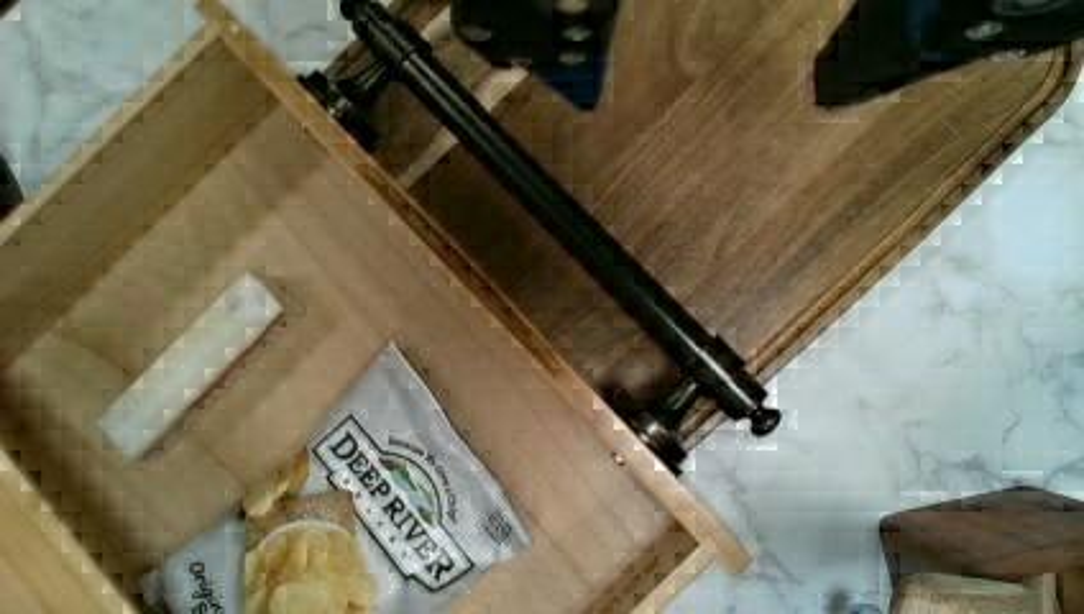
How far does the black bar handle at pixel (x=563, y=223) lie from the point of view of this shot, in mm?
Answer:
384 mm
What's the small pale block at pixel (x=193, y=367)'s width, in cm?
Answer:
3.0 cm
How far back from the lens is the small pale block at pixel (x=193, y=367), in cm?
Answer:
42.0 cm
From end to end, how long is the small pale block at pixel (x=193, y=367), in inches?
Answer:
4.5 in
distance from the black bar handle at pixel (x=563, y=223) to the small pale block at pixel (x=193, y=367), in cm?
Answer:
21.3 cm
